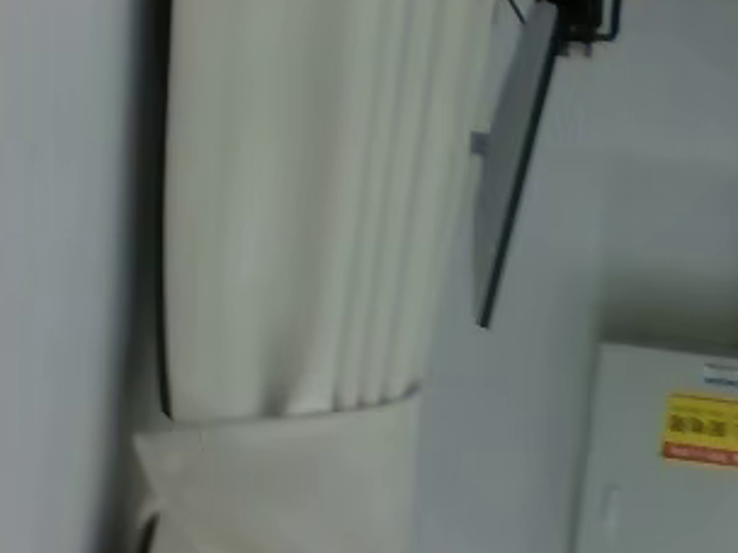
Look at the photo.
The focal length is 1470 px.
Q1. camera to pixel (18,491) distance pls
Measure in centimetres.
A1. Somewhere near 78.9 cm.

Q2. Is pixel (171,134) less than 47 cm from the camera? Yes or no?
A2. no

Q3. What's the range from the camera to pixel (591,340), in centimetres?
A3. The camera is 430.4 cm from pixel (591,340).

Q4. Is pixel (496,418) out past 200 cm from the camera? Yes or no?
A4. yes

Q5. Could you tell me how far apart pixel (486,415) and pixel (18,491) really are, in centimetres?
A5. About 366.3 cm, straight-line.

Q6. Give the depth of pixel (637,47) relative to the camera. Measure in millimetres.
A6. The depth is 4175 mm.

